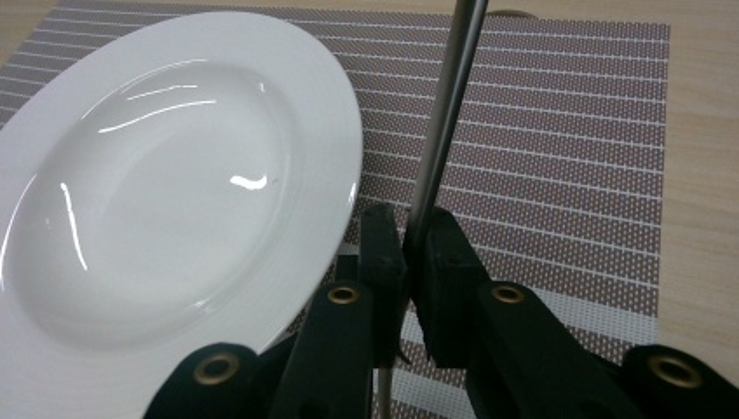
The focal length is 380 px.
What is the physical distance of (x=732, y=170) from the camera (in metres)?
0.156

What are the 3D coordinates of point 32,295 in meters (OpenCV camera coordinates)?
(-0.156, 0.040, 0.175)

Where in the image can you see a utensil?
[445,114]

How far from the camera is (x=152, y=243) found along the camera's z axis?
0.626 ft

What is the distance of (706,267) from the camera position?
14.4 cm

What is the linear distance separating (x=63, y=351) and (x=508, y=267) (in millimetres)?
188

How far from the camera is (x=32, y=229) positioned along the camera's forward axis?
192 mm

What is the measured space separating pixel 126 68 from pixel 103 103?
2.4 centimetres

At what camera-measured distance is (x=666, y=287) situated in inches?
5.66

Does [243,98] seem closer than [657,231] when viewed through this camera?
No

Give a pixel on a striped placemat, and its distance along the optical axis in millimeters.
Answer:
(567, 131), 178 millimeters

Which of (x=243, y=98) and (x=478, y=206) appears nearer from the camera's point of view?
(x=478, y=206)

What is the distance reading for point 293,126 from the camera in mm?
180

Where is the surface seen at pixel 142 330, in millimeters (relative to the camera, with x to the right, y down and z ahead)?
(-99, 53, 165)

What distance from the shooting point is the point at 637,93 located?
0.179 meters

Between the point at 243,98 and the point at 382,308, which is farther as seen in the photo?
the point at 243,98

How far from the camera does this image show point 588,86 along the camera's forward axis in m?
0.186

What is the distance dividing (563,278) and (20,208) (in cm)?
26.4

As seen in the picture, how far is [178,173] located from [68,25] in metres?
0.217

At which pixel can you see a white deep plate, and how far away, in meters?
[175,192], 0.201 meters
